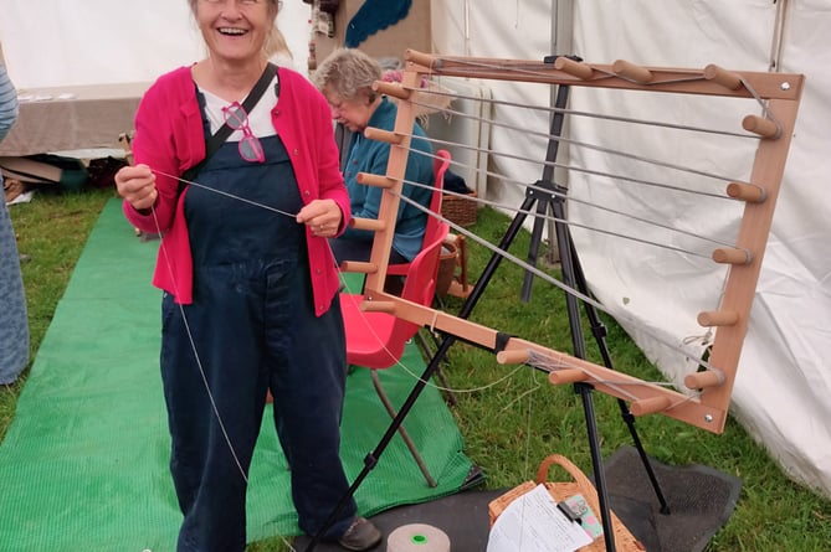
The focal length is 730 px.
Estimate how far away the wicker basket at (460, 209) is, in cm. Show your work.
Opposite edges: (441, 208), (478, 208)
True size ≈ 23.9 cm
Size in the image = 478 - 441 = 37 px
Distance = focal length · true size / size in the image = 730 · 23.9 / 37 = 471.5 cm
